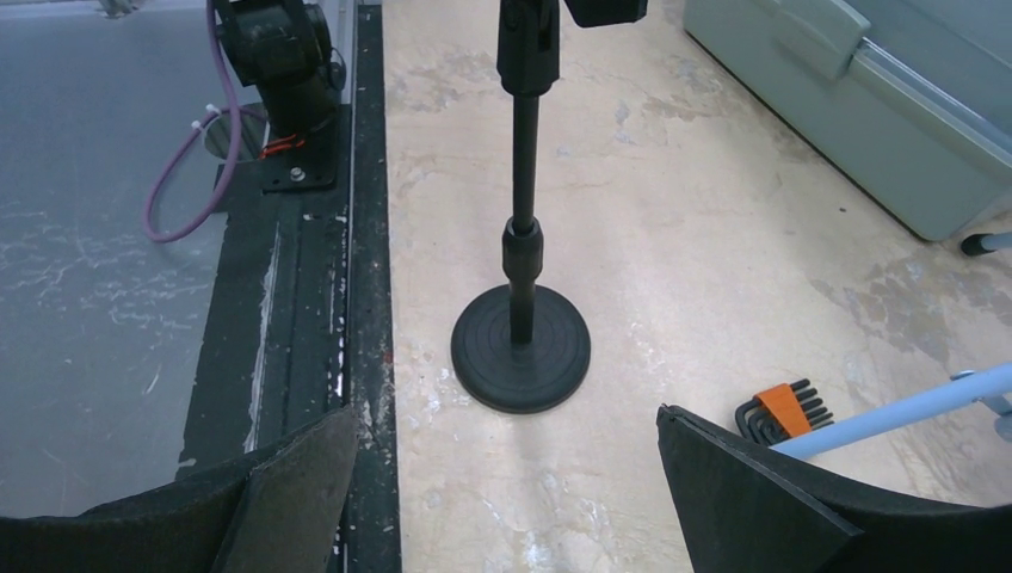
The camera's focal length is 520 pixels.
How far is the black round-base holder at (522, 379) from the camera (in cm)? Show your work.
Real span ≈ 10.7 cm
Opposite edges: (451, 349), (590, 349)
Span in the image = 590 − 451 = 139 px
Distance from the camera = focal length × real span / span in the image = 520 × 10.7 / 139 = 40.0 cm
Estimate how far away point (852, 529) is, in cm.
6.3
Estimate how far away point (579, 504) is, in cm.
35.1
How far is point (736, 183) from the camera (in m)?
0.52
